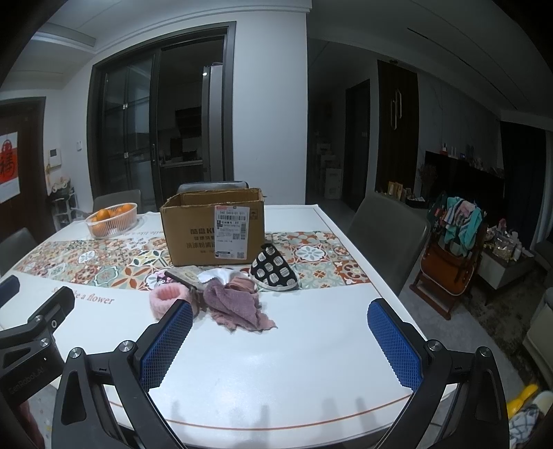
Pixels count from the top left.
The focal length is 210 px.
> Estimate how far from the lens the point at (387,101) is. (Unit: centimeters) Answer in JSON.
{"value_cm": 202.6}
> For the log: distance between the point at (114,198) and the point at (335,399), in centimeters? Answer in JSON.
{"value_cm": 124.1}
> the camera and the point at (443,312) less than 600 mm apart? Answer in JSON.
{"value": false}
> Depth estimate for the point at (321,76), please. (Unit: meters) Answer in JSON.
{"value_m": 3.001}
